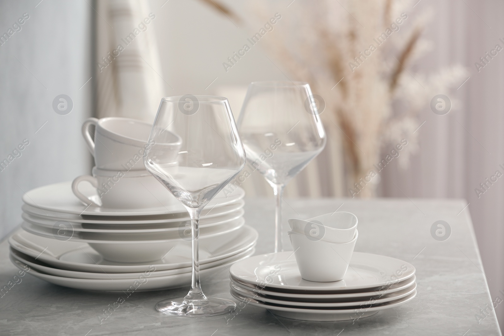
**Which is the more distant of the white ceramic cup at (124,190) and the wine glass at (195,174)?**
The white ceramic cup

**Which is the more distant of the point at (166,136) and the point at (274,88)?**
The point at (274,88)

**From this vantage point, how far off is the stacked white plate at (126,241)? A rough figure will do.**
32 in

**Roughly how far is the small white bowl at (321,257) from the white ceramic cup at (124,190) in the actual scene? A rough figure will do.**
10 in

